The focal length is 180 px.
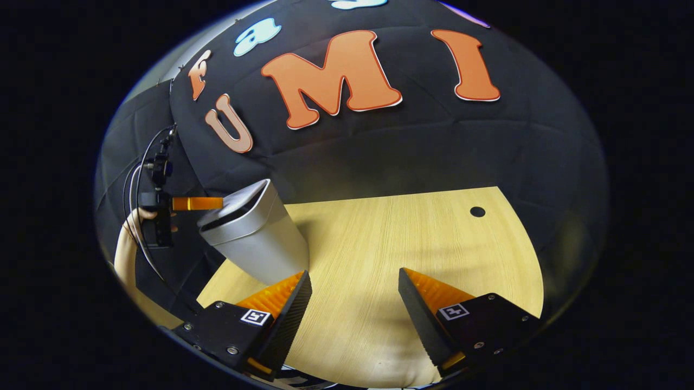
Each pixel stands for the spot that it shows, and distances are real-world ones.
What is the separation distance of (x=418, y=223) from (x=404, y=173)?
20.8 centimetres

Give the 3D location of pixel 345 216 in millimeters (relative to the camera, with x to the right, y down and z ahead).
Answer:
(-10, 81, 720)

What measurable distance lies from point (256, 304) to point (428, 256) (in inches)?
18.74

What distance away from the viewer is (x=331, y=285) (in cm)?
44.7

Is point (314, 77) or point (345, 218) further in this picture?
point (345, 218)

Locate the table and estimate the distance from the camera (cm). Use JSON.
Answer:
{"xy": [380, 244], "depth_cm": 54.3}

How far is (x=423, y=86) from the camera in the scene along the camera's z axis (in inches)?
14.29

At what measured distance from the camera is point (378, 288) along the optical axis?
1.325 feet

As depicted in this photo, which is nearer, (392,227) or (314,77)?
(314,77)

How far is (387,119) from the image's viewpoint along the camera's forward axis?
1.537 ft

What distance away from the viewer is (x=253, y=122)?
529 mm

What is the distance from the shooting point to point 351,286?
0.432 metres

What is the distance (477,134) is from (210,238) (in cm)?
84.7

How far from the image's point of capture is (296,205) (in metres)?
0.910

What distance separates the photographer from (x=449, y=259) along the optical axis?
1.344 feet

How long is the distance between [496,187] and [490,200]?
0.321 ft

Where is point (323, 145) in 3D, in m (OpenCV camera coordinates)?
(-0.080, -0.210, 0.576)

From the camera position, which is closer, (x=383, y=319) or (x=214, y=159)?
(x=383, y=319)
